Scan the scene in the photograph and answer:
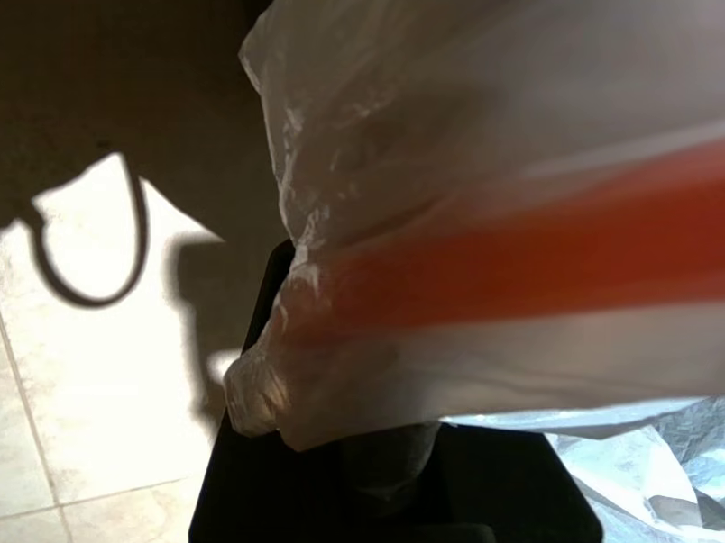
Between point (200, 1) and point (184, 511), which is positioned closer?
point (200, 1)

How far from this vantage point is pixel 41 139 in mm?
283

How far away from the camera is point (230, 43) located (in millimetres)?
300

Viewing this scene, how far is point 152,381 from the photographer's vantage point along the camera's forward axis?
0.37m

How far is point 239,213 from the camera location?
0.35 m

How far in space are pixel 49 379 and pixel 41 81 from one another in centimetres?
17.9

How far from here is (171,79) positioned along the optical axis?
0.974 ft

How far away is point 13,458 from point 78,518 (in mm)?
72

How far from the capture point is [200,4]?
0.29 m

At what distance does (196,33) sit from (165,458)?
284 mm

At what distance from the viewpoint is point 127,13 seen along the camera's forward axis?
27.5 centimetres

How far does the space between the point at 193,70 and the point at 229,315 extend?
0.502 ft

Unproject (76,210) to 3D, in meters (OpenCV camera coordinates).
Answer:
(-0.159, -0.034, 0.305)

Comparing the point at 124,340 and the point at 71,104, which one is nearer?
the point at 71,104

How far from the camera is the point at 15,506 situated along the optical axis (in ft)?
1.21

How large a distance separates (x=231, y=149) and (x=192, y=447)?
217 millimetres

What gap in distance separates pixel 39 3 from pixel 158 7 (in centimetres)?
5.5

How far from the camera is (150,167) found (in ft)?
1.02

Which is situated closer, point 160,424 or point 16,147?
point 16,147

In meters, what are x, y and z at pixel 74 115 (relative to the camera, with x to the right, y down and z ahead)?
(-0.149, -0.081, 0.285)

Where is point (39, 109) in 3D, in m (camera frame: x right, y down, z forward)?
(-0.164, -0.082, 0.277)
